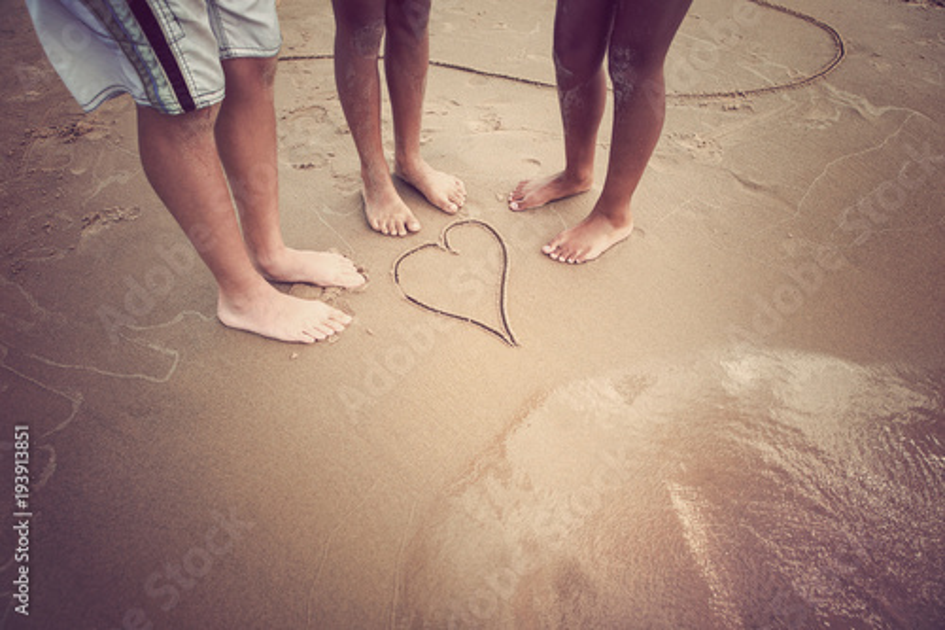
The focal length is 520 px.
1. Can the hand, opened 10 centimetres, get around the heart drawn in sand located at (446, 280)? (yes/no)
No
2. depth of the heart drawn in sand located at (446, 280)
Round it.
~93 centimetres
